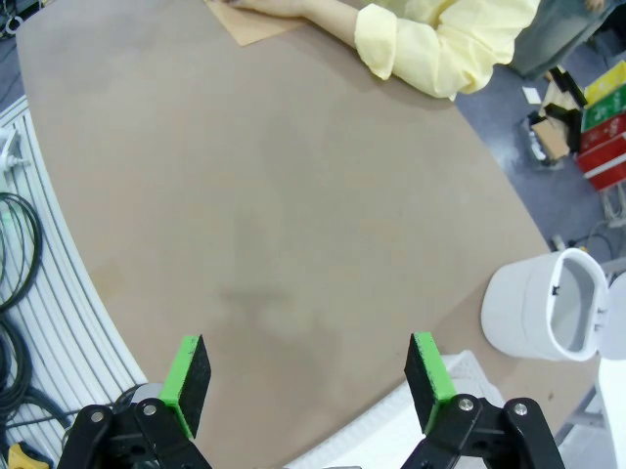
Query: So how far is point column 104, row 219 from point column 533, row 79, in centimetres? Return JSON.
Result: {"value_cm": 236.7}
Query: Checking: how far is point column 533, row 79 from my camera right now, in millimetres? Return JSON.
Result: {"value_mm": 1764}
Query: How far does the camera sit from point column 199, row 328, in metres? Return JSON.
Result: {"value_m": 0.397}
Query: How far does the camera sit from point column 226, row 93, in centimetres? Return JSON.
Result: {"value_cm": 46.2}
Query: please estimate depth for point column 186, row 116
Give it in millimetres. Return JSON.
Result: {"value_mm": 446}
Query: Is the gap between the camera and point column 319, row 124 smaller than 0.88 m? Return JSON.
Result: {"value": true}
